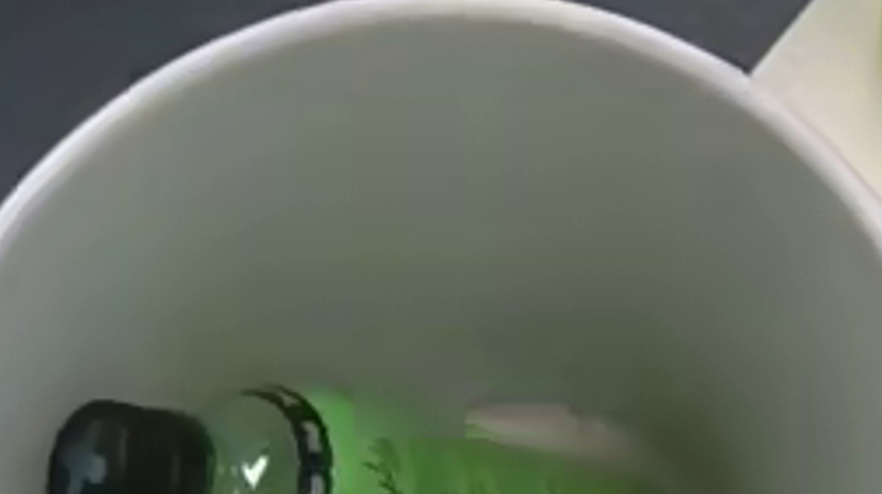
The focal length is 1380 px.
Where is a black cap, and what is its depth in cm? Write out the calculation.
Position in the image: (106, 464)
Edge pixels: (50, 457), (207, 488)
Apparent size = √((207 - 50)² + (488 - 457)²) = 160 px
Real size ≈ 3.3 cm
Depth = focal length × real size / apparent size = 1380 × 3.3 / 160 = 28.5 cm
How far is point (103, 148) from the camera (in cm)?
27.6
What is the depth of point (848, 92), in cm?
52.6
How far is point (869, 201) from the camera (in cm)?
26.7
